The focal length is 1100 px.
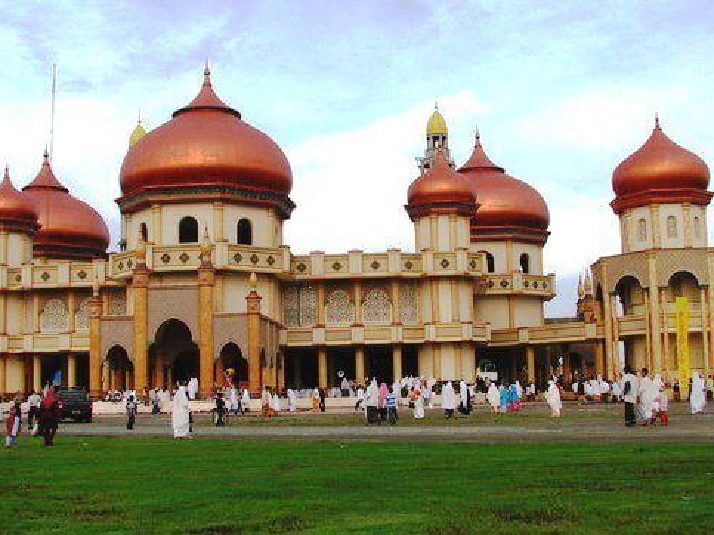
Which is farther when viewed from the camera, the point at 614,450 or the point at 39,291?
the point at 39,291

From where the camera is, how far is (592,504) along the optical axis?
11133mm

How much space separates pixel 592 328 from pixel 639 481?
42856 mm

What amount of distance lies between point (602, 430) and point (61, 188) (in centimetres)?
4712

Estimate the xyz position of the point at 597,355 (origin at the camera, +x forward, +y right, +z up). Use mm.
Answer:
(55782, 12121, -4426)

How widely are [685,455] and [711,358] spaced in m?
36.6

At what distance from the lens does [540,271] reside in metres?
64.8

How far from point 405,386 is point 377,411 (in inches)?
757

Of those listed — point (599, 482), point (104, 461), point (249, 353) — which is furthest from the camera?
point (249, 353)

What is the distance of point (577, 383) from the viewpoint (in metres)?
54.8

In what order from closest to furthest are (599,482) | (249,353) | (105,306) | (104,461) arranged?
1. (599,482)
2. (104,461)
3. (249,353)
4. (105,306)

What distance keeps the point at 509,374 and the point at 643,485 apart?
50196 millimetres

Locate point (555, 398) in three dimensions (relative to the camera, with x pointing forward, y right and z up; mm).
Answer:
(32826, 5868, -3877)

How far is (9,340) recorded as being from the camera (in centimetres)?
5547

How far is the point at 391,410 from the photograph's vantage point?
32.2 metres

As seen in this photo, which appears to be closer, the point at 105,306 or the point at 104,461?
the point at 104,461

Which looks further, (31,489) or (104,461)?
(104,461)

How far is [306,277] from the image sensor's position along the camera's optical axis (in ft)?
176

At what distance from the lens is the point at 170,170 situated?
51.0 meters

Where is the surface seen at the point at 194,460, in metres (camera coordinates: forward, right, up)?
(17.85, -2.64, -3.13)

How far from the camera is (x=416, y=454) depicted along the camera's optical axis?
17.9 metres

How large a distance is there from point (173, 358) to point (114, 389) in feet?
11.3

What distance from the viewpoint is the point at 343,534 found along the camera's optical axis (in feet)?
31.6
